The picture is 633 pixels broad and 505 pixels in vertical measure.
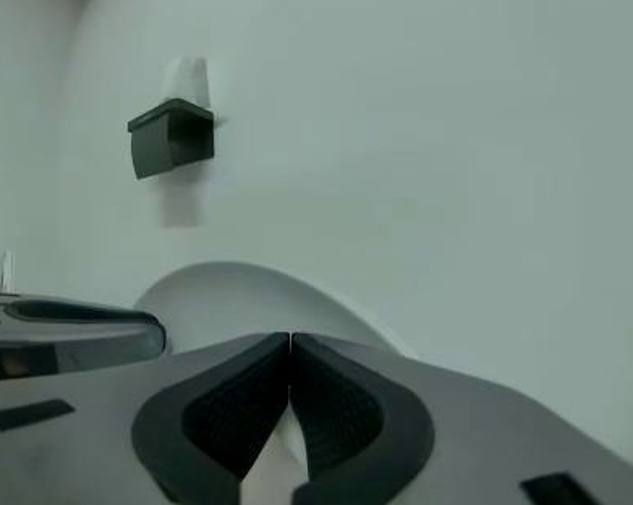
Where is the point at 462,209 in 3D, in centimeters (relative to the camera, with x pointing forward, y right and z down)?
(33.1, 21.4, -5.7)

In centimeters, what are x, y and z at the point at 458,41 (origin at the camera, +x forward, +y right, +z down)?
(27.9, 24.2, -32.5)

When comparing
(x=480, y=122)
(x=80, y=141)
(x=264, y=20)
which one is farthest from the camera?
(x=80, y=141)

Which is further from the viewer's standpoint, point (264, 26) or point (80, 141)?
point (80, 141)

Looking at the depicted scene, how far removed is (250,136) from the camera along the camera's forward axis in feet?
1.362

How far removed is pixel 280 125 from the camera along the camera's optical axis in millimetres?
393

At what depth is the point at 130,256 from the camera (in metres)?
0.583

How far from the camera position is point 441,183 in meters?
0.334

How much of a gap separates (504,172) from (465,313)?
215mm

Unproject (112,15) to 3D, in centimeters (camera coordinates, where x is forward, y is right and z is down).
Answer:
(51.3, -84.4, -96.3)

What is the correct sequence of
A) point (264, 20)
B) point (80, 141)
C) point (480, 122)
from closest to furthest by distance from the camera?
point (480, 122) < point (264, 20) < point (80, 141)

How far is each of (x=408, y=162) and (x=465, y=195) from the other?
0.315ft

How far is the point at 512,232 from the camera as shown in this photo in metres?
0.312

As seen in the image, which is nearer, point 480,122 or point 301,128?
point 480,122

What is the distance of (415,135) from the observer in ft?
1.090

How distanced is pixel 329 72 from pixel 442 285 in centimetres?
39.5

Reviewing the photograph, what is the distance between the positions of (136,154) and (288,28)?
40.5 cm

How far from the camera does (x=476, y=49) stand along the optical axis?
0.897ft

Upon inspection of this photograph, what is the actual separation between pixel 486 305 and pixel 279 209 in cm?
36.8

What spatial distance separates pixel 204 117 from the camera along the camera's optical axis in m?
0.407

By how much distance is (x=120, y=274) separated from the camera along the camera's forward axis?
0.613 metres

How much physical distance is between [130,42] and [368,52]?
2.652ft

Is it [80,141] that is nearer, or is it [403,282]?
[403,282]
